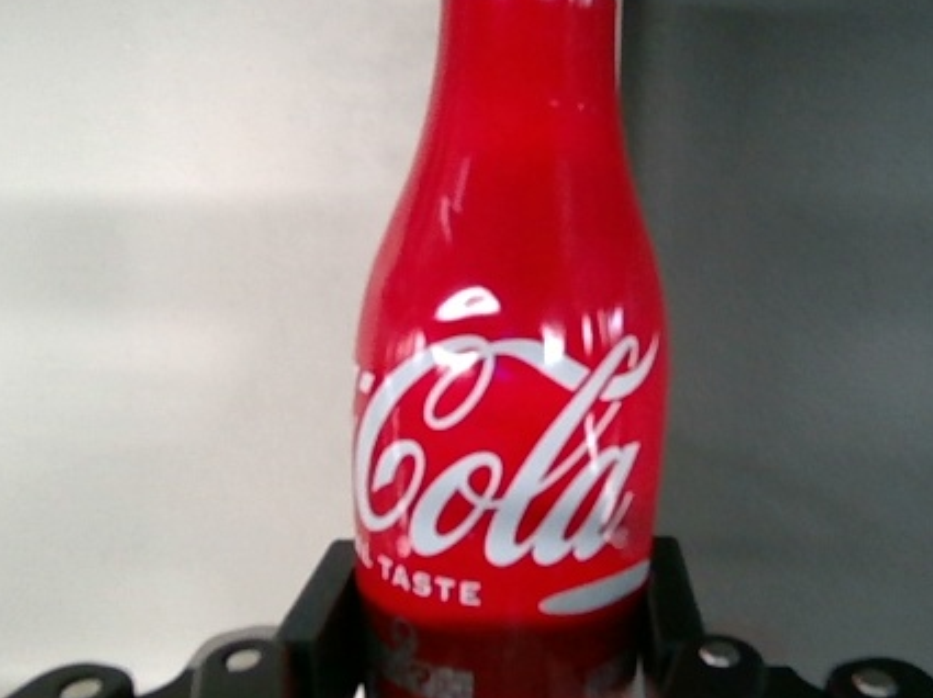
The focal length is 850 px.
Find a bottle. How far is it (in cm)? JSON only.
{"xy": [514, 334], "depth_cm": 11.3}
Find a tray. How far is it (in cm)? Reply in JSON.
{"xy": [137, 3], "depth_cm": 22.8}
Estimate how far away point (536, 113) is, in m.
0.117
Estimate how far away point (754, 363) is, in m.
0.239
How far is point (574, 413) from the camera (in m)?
0.115
